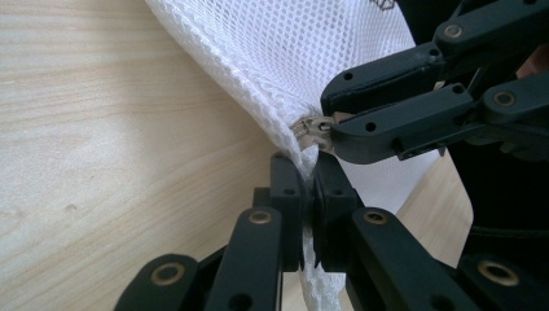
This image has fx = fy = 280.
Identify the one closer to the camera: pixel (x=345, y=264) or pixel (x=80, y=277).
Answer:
pixel (x=345, y=264)
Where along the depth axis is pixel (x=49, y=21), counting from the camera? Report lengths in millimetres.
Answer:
123
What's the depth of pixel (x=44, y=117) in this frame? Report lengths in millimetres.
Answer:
114
